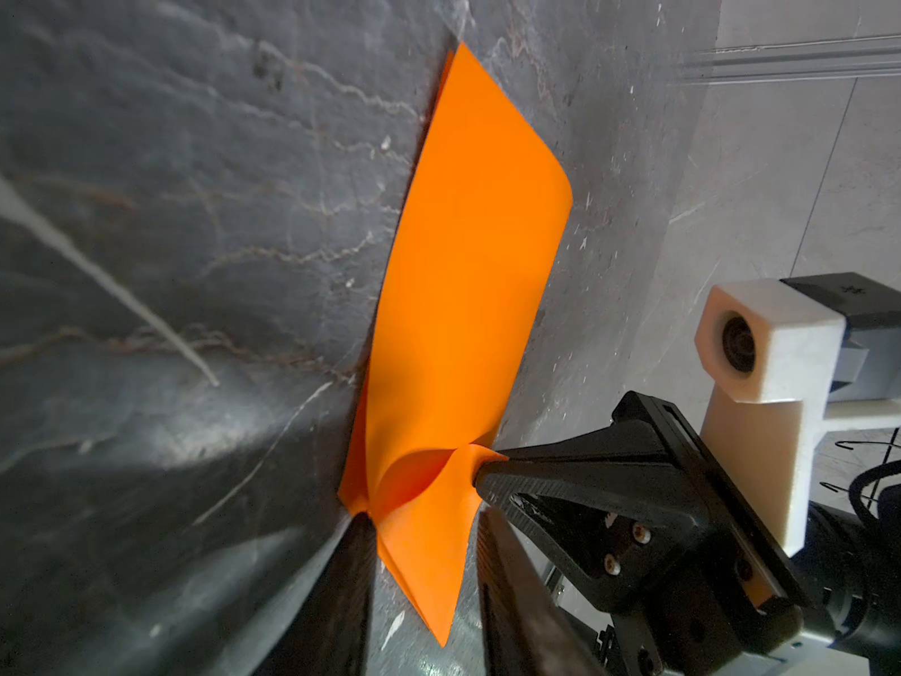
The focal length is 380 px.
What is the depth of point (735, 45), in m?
0.583
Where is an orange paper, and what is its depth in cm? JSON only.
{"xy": [487, 207], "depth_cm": 11.5}
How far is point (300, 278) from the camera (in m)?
0.069
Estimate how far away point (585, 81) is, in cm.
15.9
